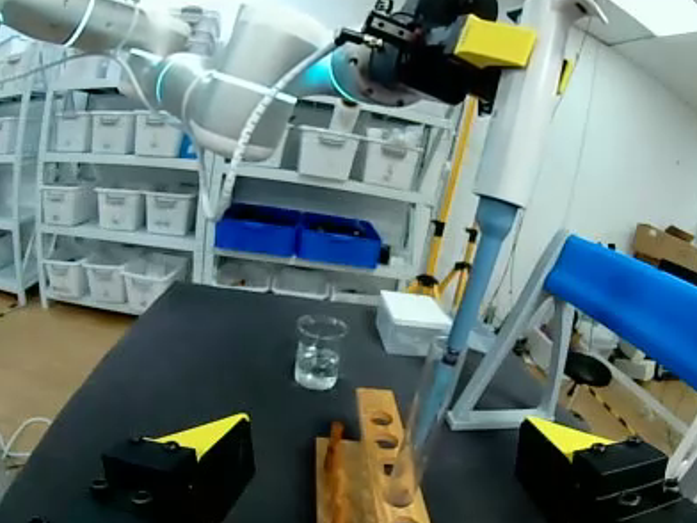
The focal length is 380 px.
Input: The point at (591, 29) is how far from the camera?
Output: 2.092 m
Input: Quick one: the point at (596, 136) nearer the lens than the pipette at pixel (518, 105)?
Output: No
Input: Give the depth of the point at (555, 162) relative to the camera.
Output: 2.459 m
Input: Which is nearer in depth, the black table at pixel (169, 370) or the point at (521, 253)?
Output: The black table at pixel (169, 370)
